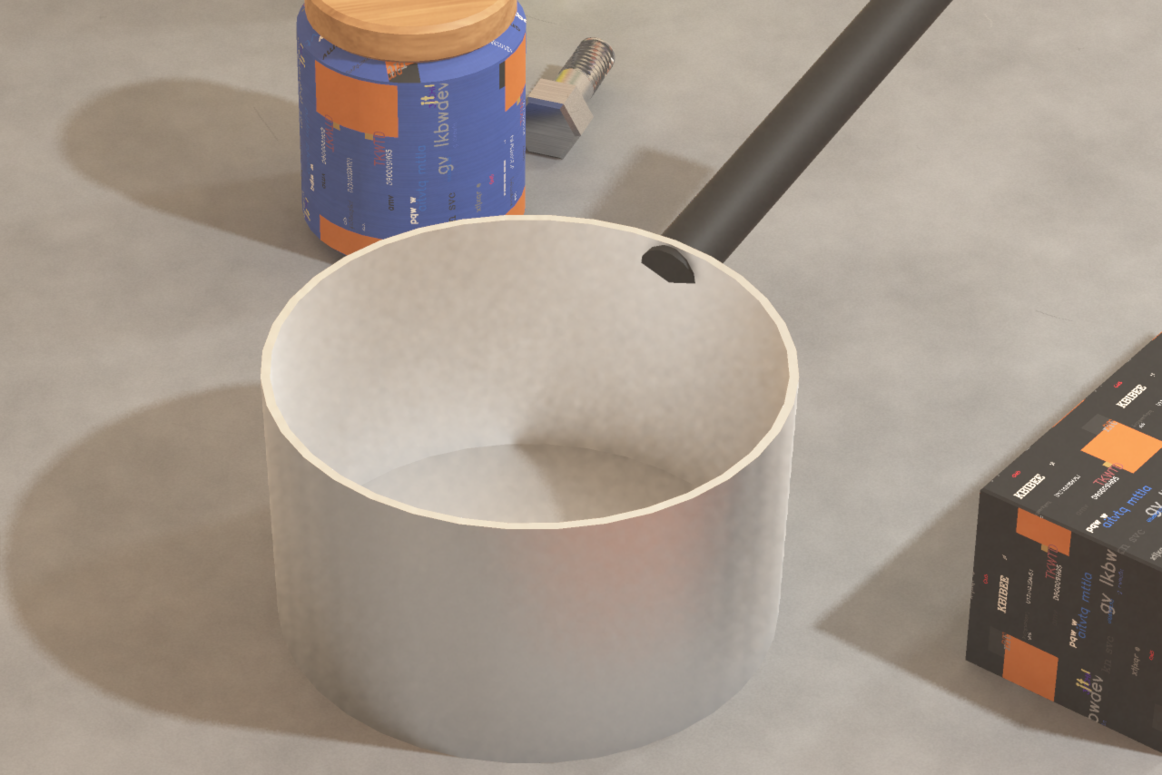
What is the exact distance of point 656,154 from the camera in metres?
1.584

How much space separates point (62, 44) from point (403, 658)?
44.7 centimetres

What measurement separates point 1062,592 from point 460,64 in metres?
0.313

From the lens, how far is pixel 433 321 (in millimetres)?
1390

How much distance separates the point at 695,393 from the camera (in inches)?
54.69

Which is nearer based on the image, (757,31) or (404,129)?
(404,129)

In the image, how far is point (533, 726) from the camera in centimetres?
129.0

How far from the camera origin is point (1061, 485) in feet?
4.271

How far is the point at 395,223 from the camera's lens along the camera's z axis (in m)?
1.499

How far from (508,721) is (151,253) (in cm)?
31.3

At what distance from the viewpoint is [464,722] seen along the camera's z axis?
1.292m

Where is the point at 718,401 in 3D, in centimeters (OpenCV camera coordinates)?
(4.6, 0.5, 138.1)

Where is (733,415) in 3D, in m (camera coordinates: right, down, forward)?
(0.050, 0.009, 1.376)

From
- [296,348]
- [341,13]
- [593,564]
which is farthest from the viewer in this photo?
[341,13]

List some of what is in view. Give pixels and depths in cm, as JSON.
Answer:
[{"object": "bolt", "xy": [566, 100], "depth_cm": 156.8}]

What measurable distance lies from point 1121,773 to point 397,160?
361 millimetres

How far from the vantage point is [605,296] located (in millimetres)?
1388

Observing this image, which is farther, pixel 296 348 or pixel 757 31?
pixel 757 31
